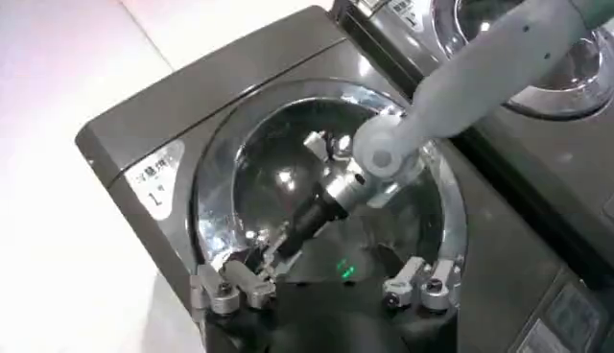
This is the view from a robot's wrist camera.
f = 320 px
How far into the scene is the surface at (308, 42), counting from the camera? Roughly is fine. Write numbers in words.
seven hundred fifty-three millimetres

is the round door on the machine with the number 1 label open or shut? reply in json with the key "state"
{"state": "shut"}

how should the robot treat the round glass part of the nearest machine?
go gently around the glass and pull from the rim or handle rather than pressing on the middle.

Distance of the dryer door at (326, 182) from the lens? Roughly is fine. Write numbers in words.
four hundred forty-five millimetres

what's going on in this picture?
a light grey robot arm reaches over a dark grey machine with a round glass door, with another similar machine beside it and a pale floor to the left.

